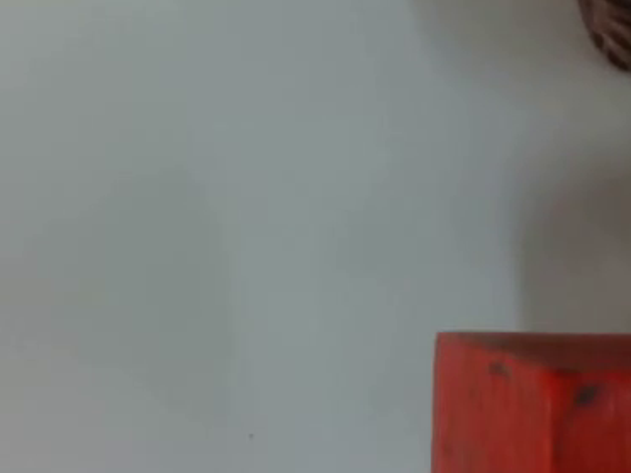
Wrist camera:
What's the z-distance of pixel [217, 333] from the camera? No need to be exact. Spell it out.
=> Thirty centimetres.
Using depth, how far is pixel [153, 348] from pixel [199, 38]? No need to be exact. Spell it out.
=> Ten centimetres.
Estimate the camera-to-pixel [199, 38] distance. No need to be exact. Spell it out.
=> Thirty-two centimetres.
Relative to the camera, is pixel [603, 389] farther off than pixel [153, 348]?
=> No.
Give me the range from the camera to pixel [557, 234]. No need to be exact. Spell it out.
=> Thirty-two centimetres.
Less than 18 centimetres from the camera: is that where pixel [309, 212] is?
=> No.
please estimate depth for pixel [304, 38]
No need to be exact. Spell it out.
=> Thirty-three centimetres.
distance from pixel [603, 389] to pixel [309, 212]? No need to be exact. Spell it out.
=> Twenty-two centimetres.
